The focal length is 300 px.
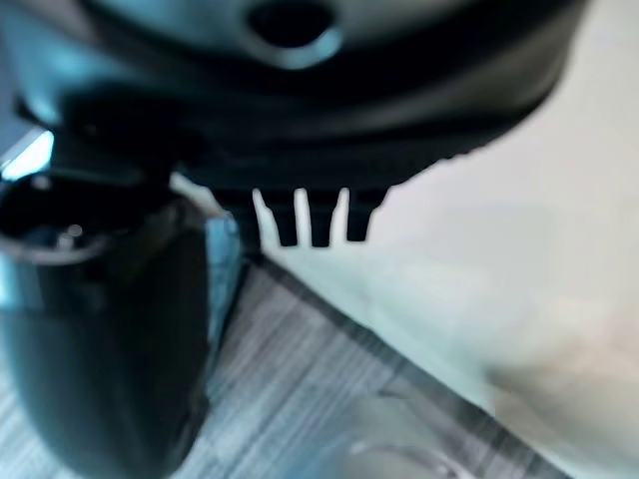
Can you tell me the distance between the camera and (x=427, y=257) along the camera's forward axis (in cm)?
25.4

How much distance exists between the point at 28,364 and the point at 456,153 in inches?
4.23

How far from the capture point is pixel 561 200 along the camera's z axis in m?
0.224

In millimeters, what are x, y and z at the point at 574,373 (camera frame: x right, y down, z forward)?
(189, 91, 221)

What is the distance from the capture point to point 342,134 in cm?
6.1

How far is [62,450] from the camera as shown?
0.075m

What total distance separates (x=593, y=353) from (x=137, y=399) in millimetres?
270

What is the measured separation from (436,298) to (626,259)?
0.126 m

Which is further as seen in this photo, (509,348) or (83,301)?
(509,348)

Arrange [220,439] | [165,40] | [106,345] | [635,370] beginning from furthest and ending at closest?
1. [220,439]
2. [635,370]
3. [106,345]
4. [165,40]

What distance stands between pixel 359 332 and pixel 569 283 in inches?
17.92

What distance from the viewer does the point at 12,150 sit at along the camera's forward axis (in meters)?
0.982

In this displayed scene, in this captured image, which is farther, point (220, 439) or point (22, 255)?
point (220, 439)

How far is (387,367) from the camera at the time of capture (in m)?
0.587

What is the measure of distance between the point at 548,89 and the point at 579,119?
0.838ft

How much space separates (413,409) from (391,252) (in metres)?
0.420

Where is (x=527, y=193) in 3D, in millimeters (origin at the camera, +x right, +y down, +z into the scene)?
(162, -44, 234)

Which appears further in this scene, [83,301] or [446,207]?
[446,207]

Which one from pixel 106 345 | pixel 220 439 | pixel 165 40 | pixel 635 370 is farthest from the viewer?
pixel 220 439

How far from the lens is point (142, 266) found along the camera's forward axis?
2.67 inches

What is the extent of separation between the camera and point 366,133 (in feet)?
0.201

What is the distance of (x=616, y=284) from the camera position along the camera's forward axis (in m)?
0.196

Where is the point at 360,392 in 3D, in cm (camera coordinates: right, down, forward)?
(8.1, 27.5, 58.0)
